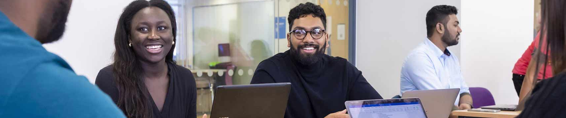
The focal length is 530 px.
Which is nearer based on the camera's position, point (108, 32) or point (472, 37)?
point (108, 32)

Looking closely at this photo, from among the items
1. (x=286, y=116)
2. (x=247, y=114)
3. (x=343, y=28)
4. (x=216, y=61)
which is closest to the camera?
(x=247, y=114)

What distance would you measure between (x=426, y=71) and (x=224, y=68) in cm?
165

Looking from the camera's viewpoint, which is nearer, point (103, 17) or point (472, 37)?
point (103, 17)

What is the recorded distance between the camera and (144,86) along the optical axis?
97.0 inches

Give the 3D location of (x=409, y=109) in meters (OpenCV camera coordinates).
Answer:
(0.53, 0.21, 2.23)

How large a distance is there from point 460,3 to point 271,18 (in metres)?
2.22

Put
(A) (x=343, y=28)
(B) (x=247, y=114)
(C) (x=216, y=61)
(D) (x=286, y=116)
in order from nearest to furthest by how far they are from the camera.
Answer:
(B) (x=247, y=114) < (D) (x=286, y=116) < (C) (x=216, y=61) < (A) (x=343, y=28)

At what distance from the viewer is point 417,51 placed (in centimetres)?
431

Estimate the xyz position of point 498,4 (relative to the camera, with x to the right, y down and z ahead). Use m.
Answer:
(2.57, -0.65, 6.36)

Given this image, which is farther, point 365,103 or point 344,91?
point 344,91

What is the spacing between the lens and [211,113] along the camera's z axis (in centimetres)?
199

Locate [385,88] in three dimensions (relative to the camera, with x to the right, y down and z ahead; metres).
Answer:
(1.13, 0.32, 5.90)

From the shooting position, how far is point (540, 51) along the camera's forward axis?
1186 millimetres

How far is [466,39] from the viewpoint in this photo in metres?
6.00

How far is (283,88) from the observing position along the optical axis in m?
2.13

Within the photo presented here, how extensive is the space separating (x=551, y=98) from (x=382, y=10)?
478 cm

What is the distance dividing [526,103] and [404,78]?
3.19 m

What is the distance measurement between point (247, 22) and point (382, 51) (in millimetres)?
1891

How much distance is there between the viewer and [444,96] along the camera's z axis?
8.58 feet

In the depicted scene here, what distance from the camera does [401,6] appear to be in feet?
18.9

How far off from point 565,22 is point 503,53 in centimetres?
583

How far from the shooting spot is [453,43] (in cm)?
459
